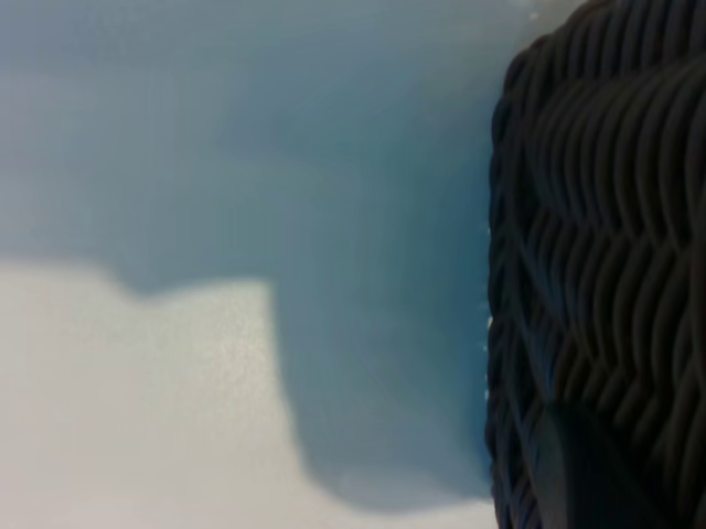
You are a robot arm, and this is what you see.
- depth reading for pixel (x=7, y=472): 18.0 centimetres
